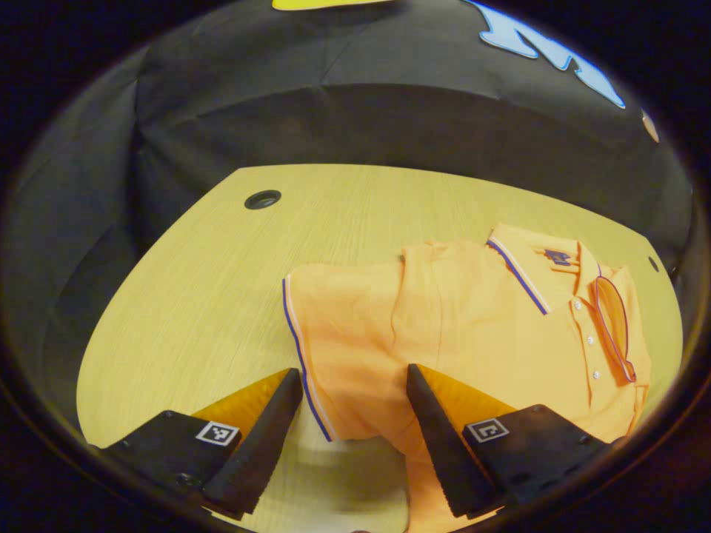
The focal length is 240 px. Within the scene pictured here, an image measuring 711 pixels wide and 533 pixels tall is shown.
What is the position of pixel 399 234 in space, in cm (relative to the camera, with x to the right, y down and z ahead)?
(4.7, -4.0, 25.0)

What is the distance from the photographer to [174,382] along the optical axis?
130 millimetres

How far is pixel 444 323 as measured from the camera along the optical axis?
16.5cm

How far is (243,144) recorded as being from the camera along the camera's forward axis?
0.403 m

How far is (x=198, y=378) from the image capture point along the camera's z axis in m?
0.136

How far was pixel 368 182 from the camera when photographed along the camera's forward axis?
343 millimetres

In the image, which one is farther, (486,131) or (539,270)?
(486,131)

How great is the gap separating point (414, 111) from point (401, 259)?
0.295m

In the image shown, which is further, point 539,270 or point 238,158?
point 238,158

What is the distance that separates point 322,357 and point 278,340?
42 mm

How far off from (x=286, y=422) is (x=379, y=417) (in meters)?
0.057

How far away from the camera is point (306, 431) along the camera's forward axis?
0.116 metres

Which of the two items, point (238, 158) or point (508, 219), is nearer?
point (508, 219)

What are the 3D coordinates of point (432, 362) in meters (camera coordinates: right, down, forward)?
(0.054, 0.076, 0.147)

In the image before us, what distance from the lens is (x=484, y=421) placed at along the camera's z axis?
6.0cm

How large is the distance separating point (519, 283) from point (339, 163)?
37.9 centimetres

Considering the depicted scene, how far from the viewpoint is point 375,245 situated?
0.780 ft

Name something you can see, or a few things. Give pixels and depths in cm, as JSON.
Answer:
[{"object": "wooden table", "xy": [212, 274], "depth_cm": 21.6}, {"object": "sleeve", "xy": [338, 340], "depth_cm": 15.6}, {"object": "orange polo shirt", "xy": [495, 326], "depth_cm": 16.5}]
